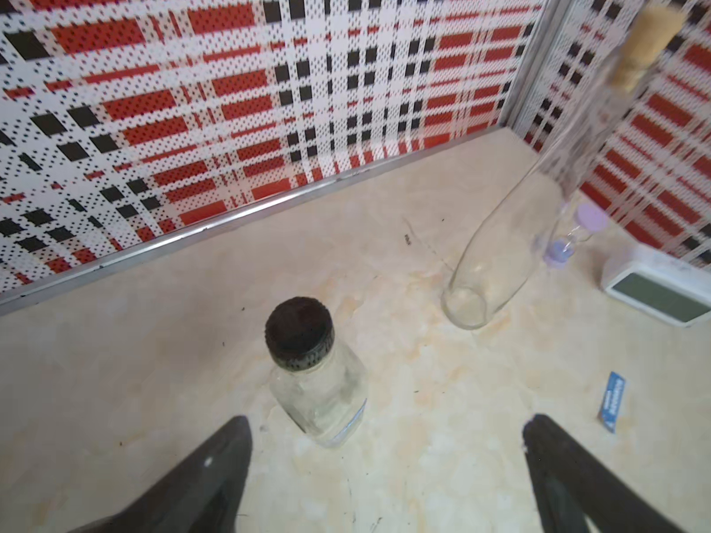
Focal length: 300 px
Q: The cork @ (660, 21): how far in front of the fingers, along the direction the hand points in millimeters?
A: around 131 mm
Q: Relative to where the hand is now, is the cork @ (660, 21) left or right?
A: right
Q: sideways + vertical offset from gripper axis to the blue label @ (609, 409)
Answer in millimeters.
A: right: 289 mm, down: 246 mm
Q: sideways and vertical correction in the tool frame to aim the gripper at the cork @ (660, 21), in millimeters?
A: right: 143 mm, up: 123 mm
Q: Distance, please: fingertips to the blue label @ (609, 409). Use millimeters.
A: around 431 mm
